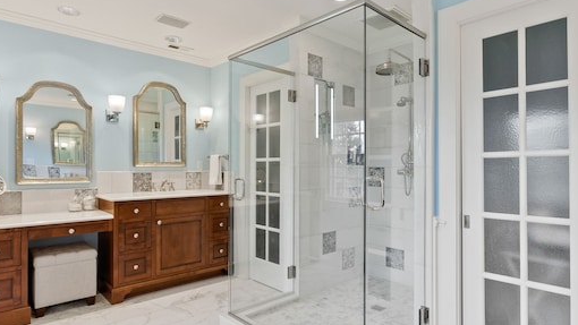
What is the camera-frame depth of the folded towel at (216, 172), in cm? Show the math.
Edge pixels: (216, 154), (215, 186)
Real size across the view ≈ 37.1 cm
Apparent size = √((216 - 215)² + (186 - 154)²) = 32 px
Focal length ≈ 360 px
Depth = focal length · real size / apparent size = 360 · 37.1 / 32 = 417.4 cm
